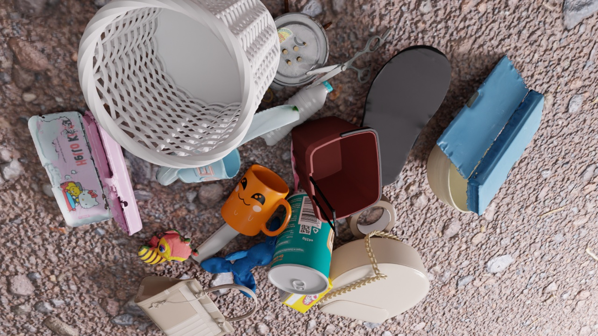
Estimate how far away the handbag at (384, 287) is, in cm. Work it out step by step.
Endpoints: (329, 278), (427, 278)
Actual span ≈ 19.6 cm
Span in the image = 427 - 329 = 98 px
Focal length ≈ 430 px
Distance from the camera = focal length · actual span / span in the image = 430 · 19.6 / 98 = 86.0 cm
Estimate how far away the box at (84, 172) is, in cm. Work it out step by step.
Endpoints: (87, 111), (129, 235)
Actual span ≈ 19.8 cm
Span in the image = √((129 - 87)² + (235 - 111)²) = 131 px
Distance from the camera = focal length · actual span / span in the image = 430 · 19.8 / 131 = 65.0 cm
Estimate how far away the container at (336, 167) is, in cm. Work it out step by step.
Endpoints: (335, 117), (335, 233)
Actual span ≈ 17.9 cm
Span in the image = 233 - 117 = 116 px
Distance from the camera = focal length · actual span / span in the image = 430 · 17.9 / 116 = 66.4 cm
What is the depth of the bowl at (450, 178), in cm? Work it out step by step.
Endpoints: (427, 162), (469, 211)
Actual span ≈ 11.6 cm
Span in the image = √((469 - 427)² + (211 - 162)²) = 65 px
Distance from the camera = focal length · actual span / span in the image = 430 · 11.6 / 65 = 76.7 cm
